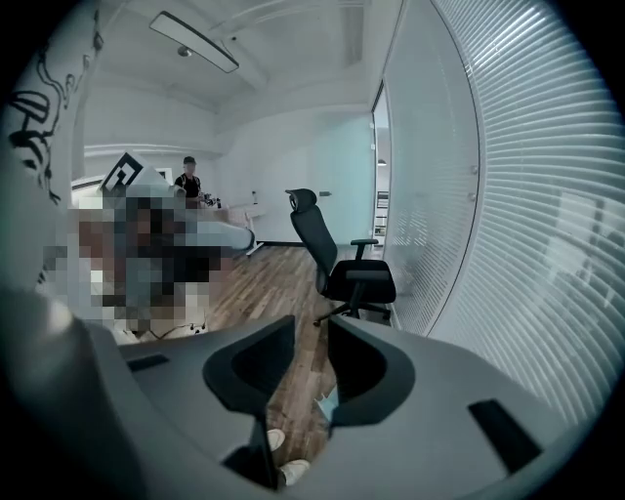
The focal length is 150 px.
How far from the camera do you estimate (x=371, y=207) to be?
2452 millimetres

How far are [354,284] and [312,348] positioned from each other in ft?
1.982

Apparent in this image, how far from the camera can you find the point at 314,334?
113.6 cm

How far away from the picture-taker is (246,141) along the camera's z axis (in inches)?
97.15

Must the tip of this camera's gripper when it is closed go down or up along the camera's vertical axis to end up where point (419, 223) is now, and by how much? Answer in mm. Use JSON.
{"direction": "up", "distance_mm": 195}

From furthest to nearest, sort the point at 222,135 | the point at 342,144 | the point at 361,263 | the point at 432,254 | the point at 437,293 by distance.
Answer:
the point at 222,135 → the point at 342,144 → the point at 361,263 → the point at 432,254 → the point at 437,293

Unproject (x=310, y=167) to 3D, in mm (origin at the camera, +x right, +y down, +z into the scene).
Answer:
(-3, -1371, 2419)

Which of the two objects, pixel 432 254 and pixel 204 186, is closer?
pixel 432 254

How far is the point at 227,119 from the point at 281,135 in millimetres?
1495

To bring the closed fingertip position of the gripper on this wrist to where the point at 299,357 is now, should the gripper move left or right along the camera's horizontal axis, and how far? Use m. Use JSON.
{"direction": "left", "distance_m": 0.075}

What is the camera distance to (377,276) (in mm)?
769

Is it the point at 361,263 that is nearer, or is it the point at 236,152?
the point at 361,263

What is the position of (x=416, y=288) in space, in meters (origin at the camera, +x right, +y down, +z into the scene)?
(0.708, 0.293, 0.828)

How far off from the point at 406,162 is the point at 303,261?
2.015 metres

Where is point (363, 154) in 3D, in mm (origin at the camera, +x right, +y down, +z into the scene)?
(899, -1511, 2152)

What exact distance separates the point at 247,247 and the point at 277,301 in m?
1.587

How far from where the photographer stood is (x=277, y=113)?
2163 millimetres

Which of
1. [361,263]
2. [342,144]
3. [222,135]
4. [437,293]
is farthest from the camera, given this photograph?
[222,135]

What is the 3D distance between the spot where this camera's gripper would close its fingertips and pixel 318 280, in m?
0.950

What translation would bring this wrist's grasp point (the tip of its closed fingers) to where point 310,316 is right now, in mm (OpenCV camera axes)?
(5, 651, 1229)

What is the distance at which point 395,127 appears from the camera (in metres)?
1.031

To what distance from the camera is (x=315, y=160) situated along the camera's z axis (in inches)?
92.79

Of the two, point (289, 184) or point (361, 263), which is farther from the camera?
point (289, 184)

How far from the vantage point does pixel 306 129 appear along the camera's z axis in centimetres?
218.2

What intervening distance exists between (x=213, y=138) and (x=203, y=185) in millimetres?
1160

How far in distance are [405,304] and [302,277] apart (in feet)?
4.404

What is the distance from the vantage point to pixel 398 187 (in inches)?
45.45
